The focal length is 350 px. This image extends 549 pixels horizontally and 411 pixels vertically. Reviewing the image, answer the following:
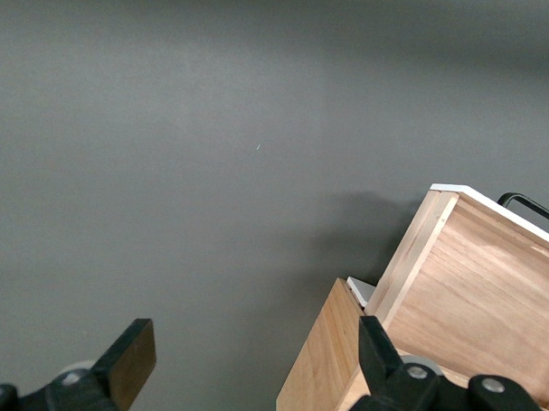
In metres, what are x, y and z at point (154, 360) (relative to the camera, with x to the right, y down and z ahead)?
(-0.052, 0.067, 0.151)

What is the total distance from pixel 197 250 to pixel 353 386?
31.7 centimetres

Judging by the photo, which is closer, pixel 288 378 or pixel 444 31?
pixel 444 31

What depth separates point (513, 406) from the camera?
0.088 meters

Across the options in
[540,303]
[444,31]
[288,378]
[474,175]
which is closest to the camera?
[540,303]

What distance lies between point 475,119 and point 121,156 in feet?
1.864

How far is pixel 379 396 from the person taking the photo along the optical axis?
8.9 cm

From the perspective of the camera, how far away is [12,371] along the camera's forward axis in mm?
617

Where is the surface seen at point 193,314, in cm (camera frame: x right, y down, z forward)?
(-14.0, 18.9, 60.4)

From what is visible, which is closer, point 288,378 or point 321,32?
point 321,32

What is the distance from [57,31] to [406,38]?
0.527 meters

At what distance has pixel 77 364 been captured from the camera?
2.022ft

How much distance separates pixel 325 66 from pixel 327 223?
9.78 inches

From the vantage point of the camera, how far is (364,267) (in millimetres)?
594

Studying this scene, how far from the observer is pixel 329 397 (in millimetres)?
431

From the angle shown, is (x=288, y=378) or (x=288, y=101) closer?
(x=288, y=101)

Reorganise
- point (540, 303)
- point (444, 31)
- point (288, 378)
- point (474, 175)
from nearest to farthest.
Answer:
point (540, 303)
point (444, 31)
point (474, 175)
point (288, 378)

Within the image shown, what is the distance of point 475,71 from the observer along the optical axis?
543mm

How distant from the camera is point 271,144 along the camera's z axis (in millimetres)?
558

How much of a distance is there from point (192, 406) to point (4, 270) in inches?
15.66

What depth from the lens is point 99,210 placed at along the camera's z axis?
1.875 ft

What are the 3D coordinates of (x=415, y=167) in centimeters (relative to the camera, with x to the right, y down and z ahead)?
(23.0, -6.2, 56.7)

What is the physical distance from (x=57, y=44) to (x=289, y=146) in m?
0.382
